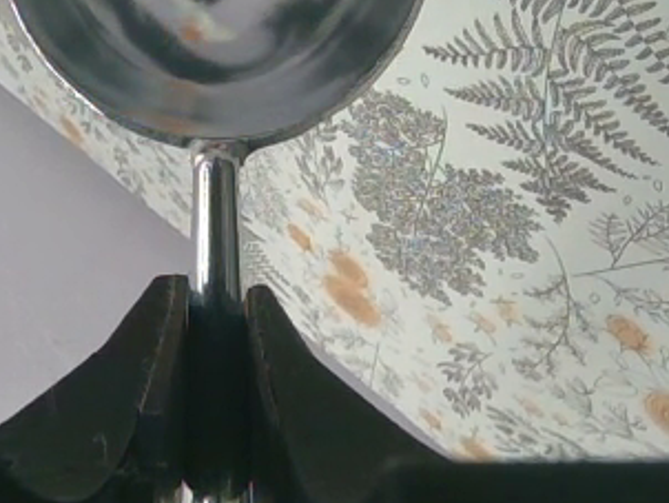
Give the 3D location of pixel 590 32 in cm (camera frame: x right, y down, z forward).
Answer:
(7.9, -6.9, 27.8)

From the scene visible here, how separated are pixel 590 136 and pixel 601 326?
11.5cm

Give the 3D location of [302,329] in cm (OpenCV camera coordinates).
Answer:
(-2.6, 5.9, 67.8)

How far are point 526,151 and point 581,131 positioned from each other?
31 millimetres

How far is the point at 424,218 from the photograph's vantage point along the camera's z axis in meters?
0.430

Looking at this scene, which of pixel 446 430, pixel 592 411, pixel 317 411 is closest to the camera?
pixel 317 411

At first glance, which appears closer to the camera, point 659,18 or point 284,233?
point 659,18

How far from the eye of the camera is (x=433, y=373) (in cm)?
56.7

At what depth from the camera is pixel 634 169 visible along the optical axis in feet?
1.024

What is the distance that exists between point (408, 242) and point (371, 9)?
343mm

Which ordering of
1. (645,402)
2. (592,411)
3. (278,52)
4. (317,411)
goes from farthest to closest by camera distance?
(592,411), (645,402), (278,52), (317,411)

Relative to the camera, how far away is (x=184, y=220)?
26.60 inches

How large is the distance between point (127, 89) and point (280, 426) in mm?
57

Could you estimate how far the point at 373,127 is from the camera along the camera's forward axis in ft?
1.316

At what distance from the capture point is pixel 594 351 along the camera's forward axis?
1.374 ft

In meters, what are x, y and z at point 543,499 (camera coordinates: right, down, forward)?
(0.008, 0.009, 0.035)

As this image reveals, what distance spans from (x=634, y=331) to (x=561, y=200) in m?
0.073

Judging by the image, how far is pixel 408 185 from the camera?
0.418 m

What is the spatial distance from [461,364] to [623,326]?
151mm

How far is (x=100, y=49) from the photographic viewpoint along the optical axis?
117 mm

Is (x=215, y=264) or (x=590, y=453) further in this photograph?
(x=590, y=453)

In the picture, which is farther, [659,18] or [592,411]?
[592,411]

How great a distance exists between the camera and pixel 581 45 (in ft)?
0.934
